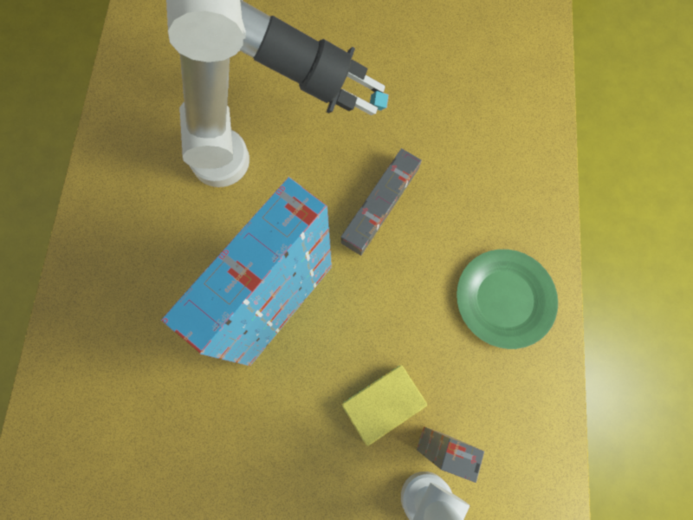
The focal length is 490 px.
What's the range from the camera to the box seen at [450, 454] (m)? 0.595
How far apart are the point at [272, 334] and the point at [589, 306] in real space, point to point (m)? 1.166
Find the depth of the plate seen at [508, 299]. (Unit: m) 0.838
is the sponge seen at [384, 405] closer than 0.5 metres to the camera
Answer yes or no. No
What is the depth value of the point at [297, 291] (m)? 0.740
which one is more distant the point at [236, 138] or the point at [589, 333] point at [589, 333]
Quick one: the point at [589, 306] or the point at [190, 160], which is farther out from the camera? point at [589, 306]
Is the point at [439, 439] located more distant from the camera compared to the point at [272, 334]? Answer yes or no. No
